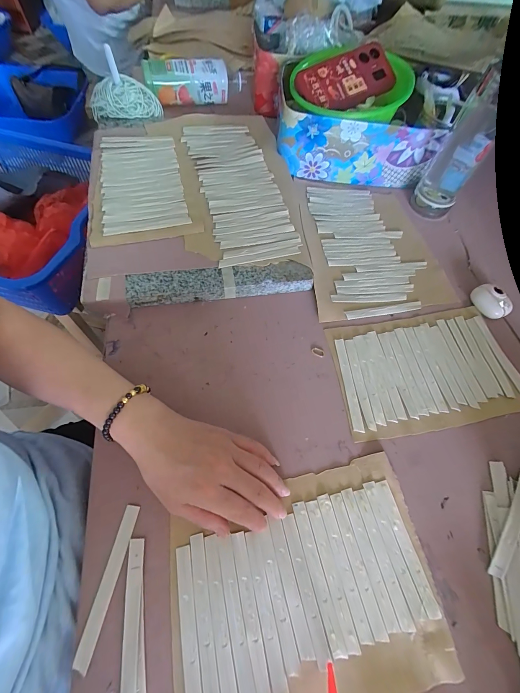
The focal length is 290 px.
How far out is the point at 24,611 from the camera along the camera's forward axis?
0.692 ft

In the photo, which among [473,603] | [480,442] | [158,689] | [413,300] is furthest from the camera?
[413,300]

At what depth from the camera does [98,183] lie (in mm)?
434

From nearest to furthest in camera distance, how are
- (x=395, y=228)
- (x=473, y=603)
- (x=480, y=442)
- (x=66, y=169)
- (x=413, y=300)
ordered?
(x=473, y=603) < (x=480, y=442) < (x=413, y=300) < (x=395, y=228) < (x=66, y=169)

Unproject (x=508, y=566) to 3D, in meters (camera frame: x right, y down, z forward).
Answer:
(0.240, 0.213, 0.276)

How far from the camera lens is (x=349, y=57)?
1.508 feet

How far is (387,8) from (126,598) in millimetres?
1191

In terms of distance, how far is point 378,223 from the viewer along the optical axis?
1.574 ft

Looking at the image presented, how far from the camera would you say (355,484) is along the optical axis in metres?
0.304

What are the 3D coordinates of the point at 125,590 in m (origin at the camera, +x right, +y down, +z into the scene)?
(-0.118, 0.215, 0.251)

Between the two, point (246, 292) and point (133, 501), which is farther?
point (246, 292)

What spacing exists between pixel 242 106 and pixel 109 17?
560 millimetres

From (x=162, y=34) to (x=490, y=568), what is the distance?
115.5cm

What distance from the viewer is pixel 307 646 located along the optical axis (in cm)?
24.4

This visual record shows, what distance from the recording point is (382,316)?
40.2 centimetres

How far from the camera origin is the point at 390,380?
360mm

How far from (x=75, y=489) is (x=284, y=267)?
357 mm

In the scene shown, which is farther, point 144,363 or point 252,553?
point 144,363

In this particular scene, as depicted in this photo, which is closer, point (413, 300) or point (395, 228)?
point (413, 300)

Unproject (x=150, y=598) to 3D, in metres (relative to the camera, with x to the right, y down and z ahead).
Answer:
(-0.095, 0.220, 0.250)

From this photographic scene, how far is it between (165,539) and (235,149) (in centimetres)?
56.7

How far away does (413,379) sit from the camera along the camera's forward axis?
14.33 inches

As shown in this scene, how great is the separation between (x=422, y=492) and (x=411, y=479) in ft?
0.049
